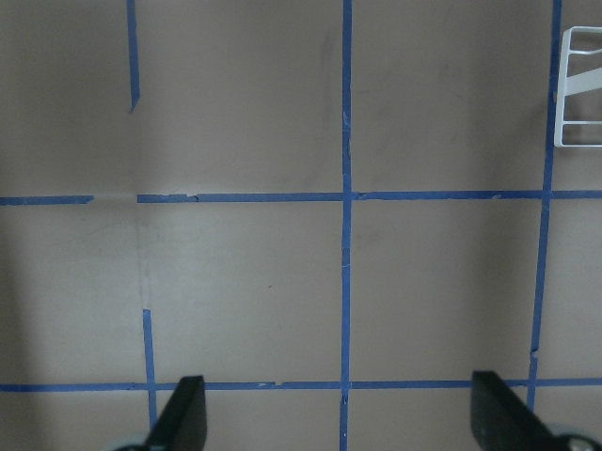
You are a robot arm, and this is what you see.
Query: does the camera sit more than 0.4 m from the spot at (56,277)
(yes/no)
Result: yes
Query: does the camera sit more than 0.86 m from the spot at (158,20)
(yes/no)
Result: no
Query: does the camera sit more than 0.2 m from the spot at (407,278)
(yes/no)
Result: yes
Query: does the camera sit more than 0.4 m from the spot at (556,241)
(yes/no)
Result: yes
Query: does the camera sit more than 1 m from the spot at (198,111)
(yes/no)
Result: no
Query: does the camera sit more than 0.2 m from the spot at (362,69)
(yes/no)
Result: yes
